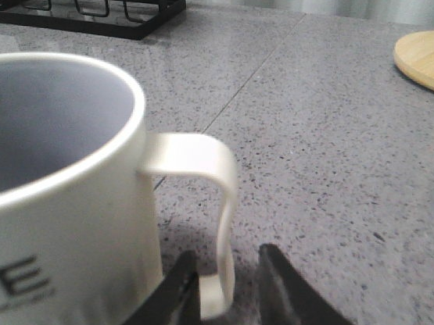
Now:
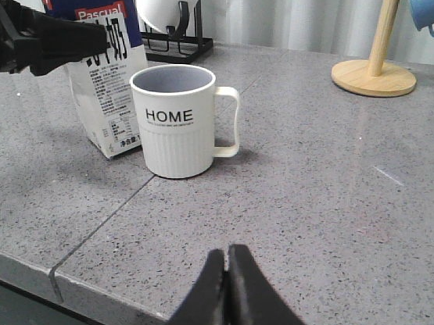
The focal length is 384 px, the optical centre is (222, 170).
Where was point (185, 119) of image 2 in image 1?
[14, 290]
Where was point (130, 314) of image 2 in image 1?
out of view
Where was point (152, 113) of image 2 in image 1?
out of view
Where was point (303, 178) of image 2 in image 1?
out of view
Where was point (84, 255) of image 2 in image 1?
out of view
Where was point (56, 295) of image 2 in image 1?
out of view
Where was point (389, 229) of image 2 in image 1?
out of view
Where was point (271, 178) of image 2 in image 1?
out of view
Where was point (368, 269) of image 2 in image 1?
out of view
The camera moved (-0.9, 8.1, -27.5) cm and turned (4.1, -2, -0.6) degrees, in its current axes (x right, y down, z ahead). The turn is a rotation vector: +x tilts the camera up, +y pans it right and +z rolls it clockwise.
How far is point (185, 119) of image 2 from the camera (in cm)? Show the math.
Same point in image 1: (14, 290)
Lens distortion: small
With the camera's turn undone = (14, 290) rotated by (-4.1, 2, 0.6) degrees = (25, 316)
Disparity in y = 316 - 119 = 197 px
Pixels from centre = 316 - 170 = 146 px
Depth = (focal length * move down - pixels from centre * move ahead) / disparity = (384 * 8.1 - 146 * (-27.5)) / 197 = (3110.4 - (-4015)) / 197 = 7125.4 / 197 = 36.2 cm
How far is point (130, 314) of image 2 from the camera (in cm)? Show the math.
Same point in image 1: out of view, so can't triangulate
Depth ≈ 27.9 cm
